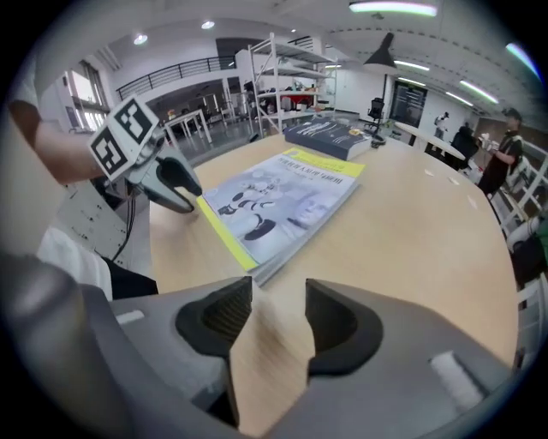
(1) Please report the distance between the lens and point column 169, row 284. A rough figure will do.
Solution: 14 centimetres.
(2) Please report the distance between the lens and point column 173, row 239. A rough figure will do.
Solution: 19 centimetres.
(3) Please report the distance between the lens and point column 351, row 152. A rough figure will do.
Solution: 30 centimetres.
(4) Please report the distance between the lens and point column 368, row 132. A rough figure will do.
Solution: 47 centimetres.
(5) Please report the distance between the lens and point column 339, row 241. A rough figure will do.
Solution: 16 centimetres.
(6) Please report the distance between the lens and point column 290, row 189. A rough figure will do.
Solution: 20 centimetres.
